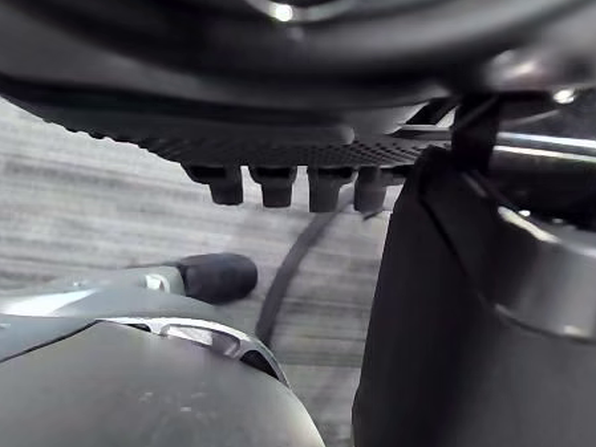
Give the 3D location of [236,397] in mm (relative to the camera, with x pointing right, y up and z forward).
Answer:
(-17, -48, 108)

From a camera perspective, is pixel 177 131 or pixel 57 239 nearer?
pixel 177 131

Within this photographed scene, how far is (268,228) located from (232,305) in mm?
122

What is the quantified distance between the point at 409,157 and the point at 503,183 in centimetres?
3.1

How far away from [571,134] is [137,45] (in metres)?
0.06

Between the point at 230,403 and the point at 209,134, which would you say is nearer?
the point at 209,134

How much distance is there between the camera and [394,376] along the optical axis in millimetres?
61

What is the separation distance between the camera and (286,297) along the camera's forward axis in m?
0.58

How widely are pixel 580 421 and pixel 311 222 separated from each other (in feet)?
1.84

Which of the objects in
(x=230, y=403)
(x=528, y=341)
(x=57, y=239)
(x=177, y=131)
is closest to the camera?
(x=528, y=341)

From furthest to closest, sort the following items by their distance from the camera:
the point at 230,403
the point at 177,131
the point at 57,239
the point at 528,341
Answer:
the point at 57,239 → the point at 230,403 → the point at 177,131 → the point at 528,341

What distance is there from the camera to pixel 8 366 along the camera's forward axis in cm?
9.7

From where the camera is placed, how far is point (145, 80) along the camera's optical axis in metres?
0.05

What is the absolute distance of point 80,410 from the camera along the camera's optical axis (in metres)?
0.08

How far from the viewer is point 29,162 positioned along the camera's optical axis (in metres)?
0.51

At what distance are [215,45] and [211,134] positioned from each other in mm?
22

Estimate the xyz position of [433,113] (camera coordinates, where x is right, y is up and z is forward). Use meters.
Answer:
(0.022, 0.017, 0.063)

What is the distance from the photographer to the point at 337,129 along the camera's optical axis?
63 mm

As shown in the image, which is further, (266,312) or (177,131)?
(266,312)

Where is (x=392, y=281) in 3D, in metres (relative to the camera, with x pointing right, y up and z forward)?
(0.016, -0.010, 0.067)

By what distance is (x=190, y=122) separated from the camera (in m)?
0.06

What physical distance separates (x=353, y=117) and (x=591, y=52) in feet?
0.09

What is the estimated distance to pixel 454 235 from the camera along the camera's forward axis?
0.05 metres
